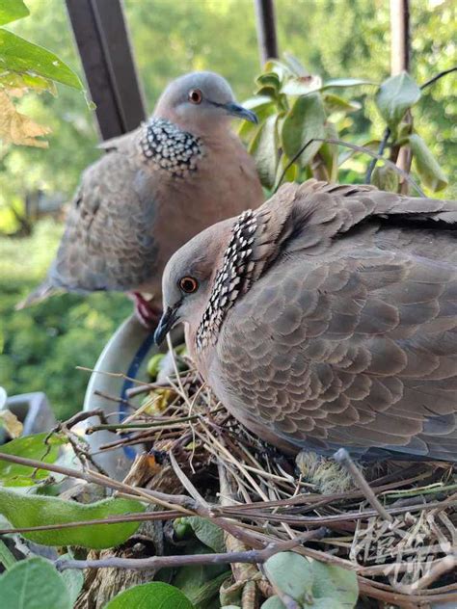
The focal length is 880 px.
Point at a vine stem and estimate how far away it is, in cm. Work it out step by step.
Pixel: (193, 558)
Edge pixels: (60, 569), (326, 533)
Apparent size = √((326 - 60)² + (569 - 533)²) = 268 px
Physical size ≈ 14.6 cm
Distance = focal length · physical size / apparent size = 880 · 14.6 / 268 = 47.9 cm
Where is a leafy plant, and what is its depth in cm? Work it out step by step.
Pixel: (324, 119)
Edge pixels: (245, 104), (424, 143)
Apparent size = √((424 - 245)² + (143 - 104)²) = 183 px
Physical size ≈ 14.4 cm
Distance = focal length · physical size / apparent size = 880 · 14.4 / 183 = 69.2 cm
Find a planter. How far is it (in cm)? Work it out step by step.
Pixel: (128, 365)
Edge pixels: (103, 467), (132, 315)
Apparent size = √((132 - 103)² + (467 - 315)²) = 155 px
Physical size ≈ 13.3 cm
Distance = focal length · physical size / apparent size = 880 · 13.3 / 155 = 75.5 cm
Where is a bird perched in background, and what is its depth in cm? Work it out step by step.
Pixel: (156, 194)
Edge pixels: (23, 305), (233, 97)
Apparent size = √((233 - 23)² + (305 - 97)²) = 296 px
Physical size ≈ 25.3 cm
Distance = focal length · physical size / apparent size = 880 · 25.3 / 296 = 75.2 cm
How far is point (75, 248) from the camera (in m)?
0.81
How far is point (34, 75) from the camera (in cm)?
53.1
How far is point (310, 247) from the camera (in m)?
0.56
